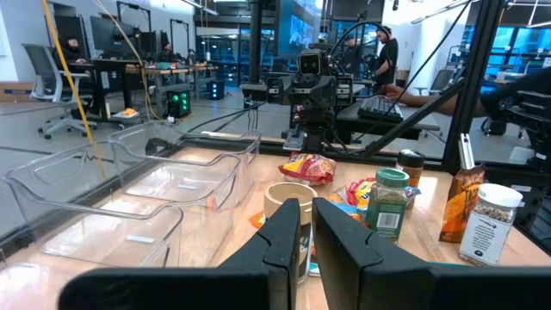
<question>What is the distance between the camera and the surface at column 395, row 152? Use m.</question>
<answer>Estimated at 0.78 meters.</answer>
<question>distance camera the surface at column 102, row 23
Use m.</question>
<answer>Roughly 3.80 meters.</answer>
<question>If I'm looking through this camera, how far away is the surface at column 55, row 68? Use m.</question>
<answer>Around 3.24 meters.</answer>
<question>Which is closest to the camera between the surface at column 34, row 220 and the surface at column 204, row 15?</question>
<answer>The surface at column 34, row 220 is nearer.</answer>
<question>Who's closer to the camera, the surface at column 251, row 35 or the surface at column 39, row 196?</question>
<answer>the surface at column 39, row 196</answer>
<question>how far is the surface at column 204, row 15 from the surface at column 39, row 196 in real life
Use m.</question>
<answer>The distance is about 5.49 meters.</answer>
